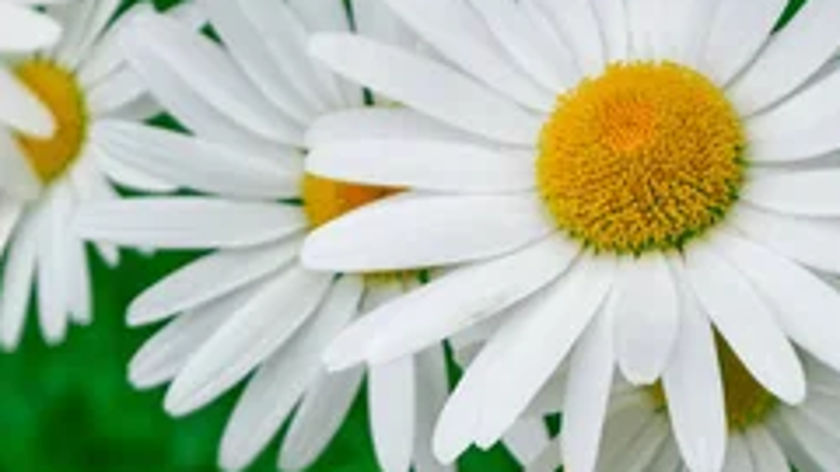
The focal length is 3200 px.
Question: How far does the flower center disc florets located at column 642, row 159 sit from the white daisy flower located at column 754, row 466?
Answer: 3.5 centimeters.

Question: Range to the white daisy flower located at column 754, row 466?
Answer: 33.1 centimeters.

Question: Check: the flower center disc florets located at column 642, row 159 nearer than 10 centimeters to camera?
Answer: No.

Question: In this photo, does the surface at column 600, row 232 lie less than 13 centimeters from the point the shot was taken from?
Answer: No.

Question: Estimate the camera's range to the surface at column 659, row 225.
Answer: 31.8 centimeters.

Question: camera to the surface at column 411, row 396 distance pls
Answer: 32.8 centimeters.

